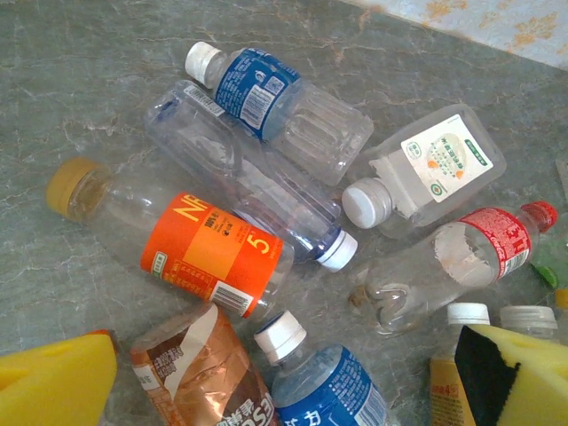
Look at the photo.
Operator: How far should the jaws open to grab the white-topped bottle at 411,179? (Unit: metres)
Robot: 0.080 metres or so.
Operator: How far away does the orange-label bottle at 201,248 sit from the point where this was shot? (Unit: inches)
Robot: Looks like 8.2 inches.
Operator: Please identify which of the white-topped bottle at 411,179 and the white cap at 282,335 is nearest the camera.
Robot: The white cap is in front.
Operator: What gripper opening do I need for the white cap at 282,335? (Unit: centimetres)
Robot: 2.9 centimetres
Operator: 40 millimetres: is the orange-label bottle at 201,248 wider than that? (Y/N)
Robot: Y
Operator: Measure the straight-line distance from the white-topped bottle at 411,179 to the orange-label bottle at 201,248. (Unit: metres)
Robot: About 0.182 metres apart.
